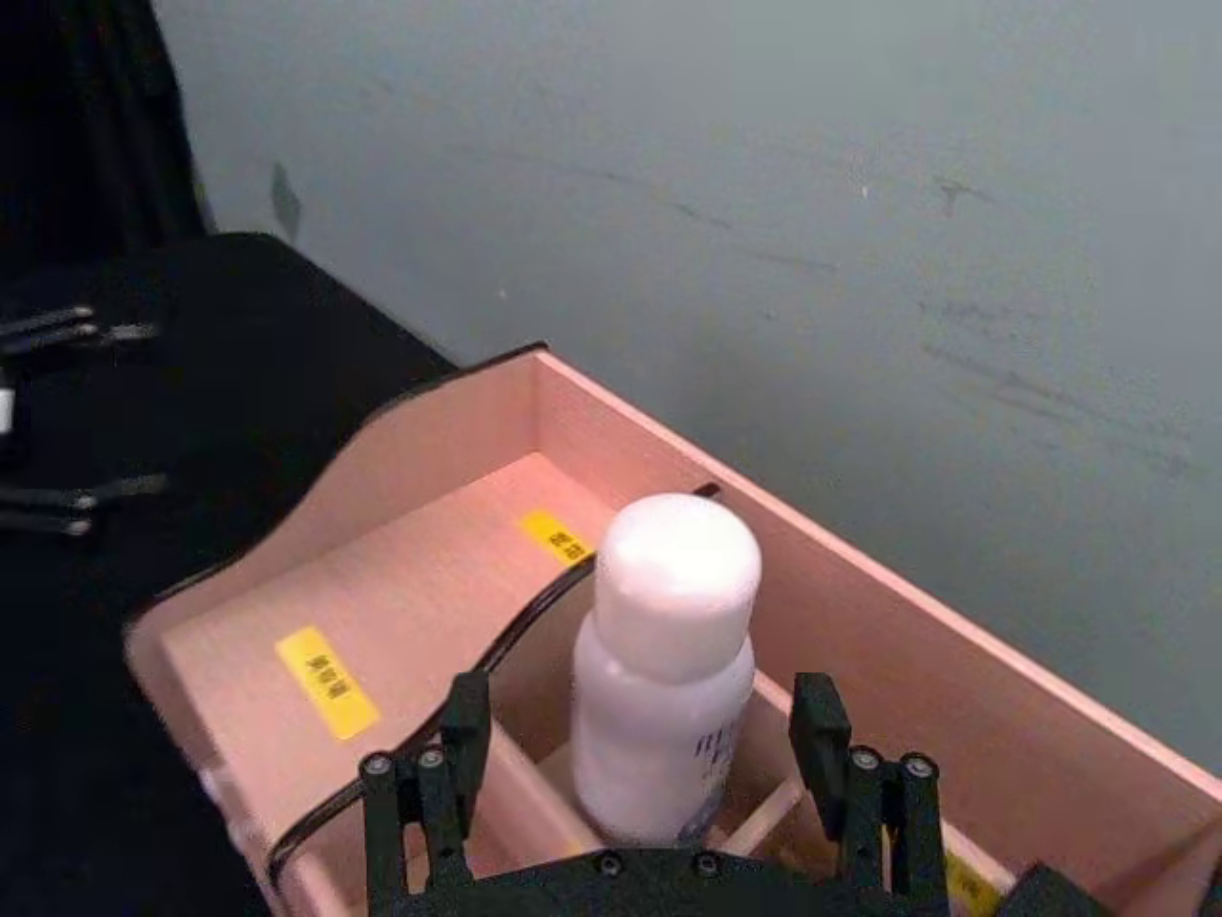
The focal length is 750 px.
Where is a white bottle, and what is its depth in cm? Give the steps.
Pixel: (663, 660)
Endpoints: (576, 664), (753, 675)
Size in the image = √((753 - 576)² + (675 - 664)²) = 177 px
Real size ≈ 4.1 cm
Depth = focal length · real size / size in the image = 750 · 4.1 / 177 = 17.4 cm
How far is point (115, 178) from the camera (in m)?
0.804
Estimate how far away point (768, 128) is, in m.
0.306
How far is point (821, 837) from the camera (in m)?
0.214
